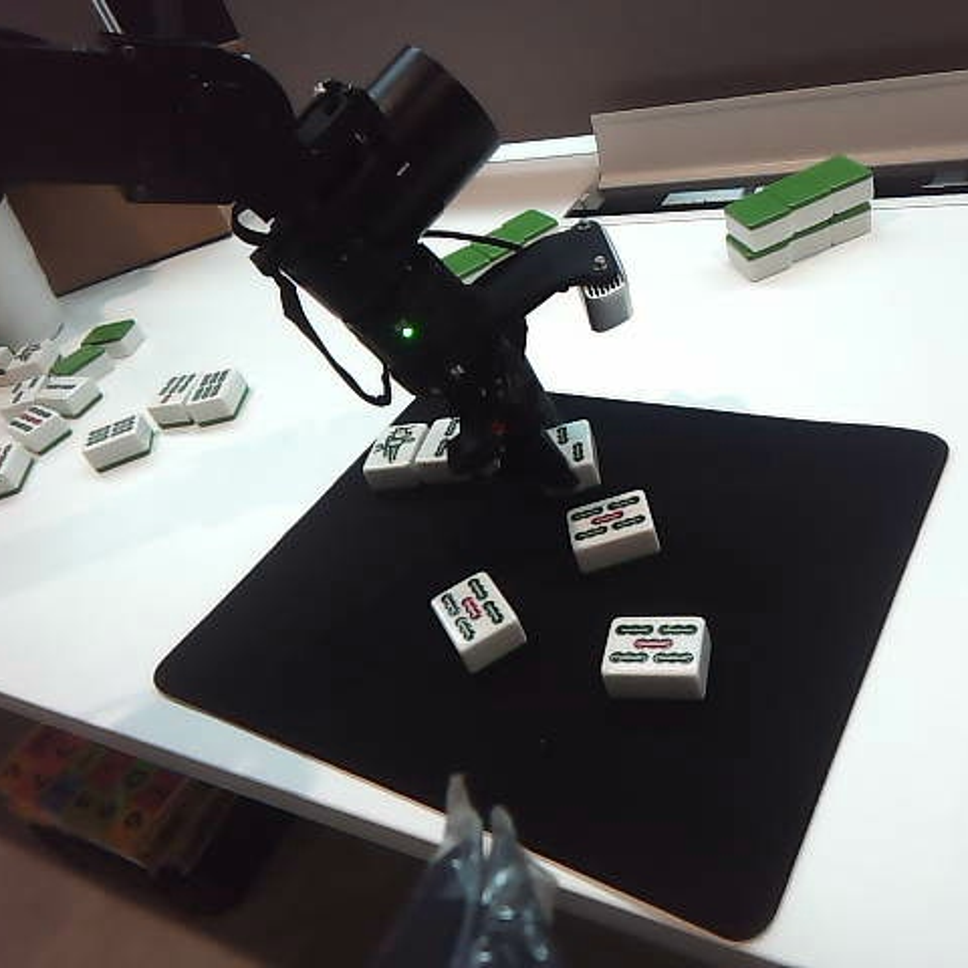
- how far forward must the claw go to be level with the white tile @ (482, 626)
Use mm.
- It's 277 mm.
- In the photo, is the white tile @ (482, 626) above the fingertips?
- Yes.
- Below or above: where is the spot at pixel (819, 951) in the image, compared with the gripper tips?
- In the image, the spot at pixel (819, 951) is below the gripper tips.
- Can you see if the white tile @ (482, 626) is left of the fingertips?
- Yes.
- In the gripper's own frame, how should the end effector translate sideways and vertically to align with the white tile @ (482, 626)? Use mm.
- Move the gripper 38 mm to the left and 208 mm down.
